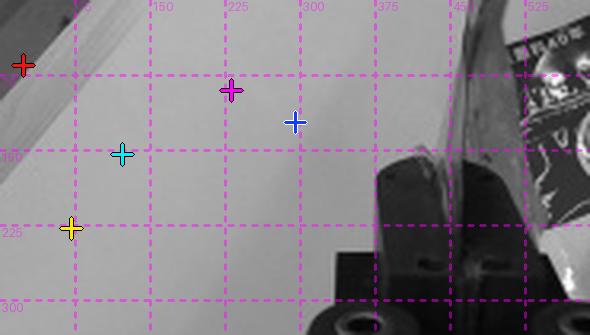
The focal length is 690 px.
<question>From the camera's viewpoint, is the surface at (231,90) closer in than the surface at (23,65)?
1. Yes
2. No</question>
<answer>1</answer>
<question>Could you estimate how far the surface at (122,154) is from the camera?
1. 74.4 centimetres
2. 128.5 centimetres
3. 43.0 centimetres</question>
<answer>3</answer>
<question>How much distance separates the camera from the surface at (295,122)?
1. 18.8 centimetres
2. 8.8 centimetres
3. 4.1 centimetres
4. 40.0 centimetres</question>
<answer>4</answer>
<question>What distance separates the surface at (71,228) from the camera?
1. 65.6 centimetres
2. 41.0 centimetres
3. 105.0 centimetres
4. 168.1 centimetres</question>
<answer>2</answer>
